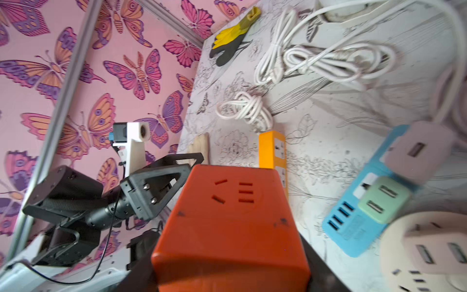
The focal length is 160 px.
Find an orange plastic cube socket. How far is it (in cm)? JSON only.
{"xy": [227, 204], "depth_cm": 7.8}
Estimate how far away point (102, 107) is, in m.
0.606
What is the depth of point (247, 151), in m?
0.409
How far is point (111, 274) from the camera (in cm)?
35.6
